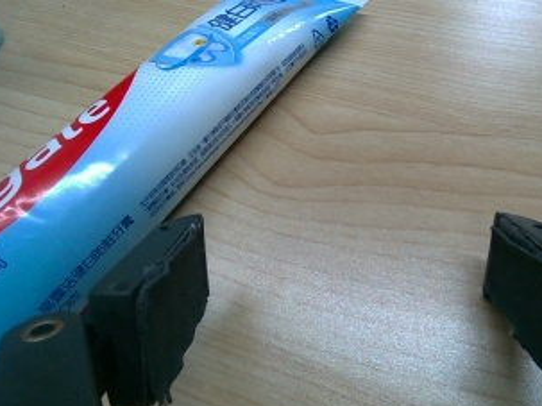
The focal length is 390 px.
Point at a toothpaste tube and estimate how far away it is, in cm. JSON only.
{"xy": [38, 238], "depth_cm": 9.4}
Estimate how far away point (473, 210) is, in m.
0.118
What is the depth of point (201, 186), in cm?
13.5
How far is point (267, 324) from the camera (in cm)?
10.8
